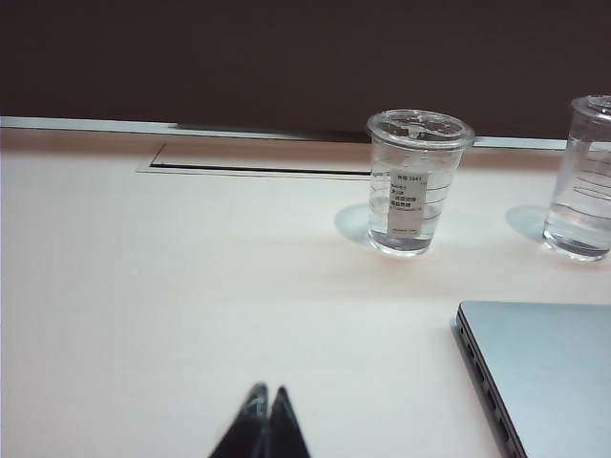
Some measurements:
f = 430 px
- depth at the coffee cup at (582, 176) (centimeters): 41.8
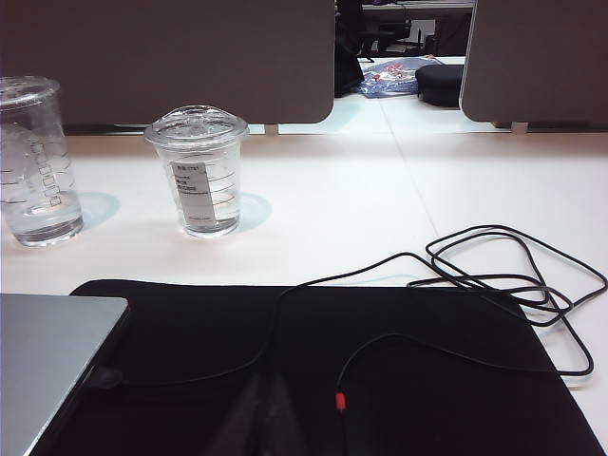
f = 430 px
- depth at the spot at pixel (48, 359) (centimeters): 26.9
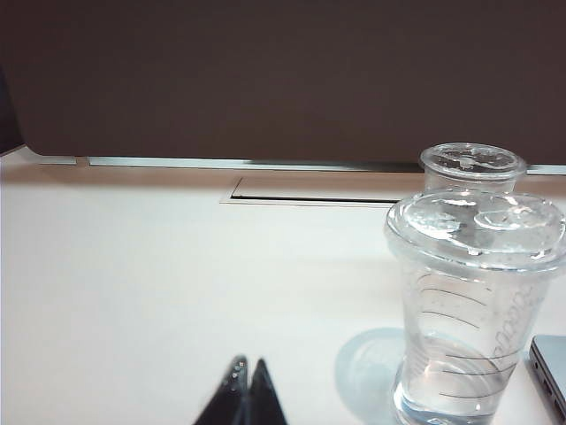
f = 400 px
- depth at the laptop at (550, 373) (centimeters): 28.4
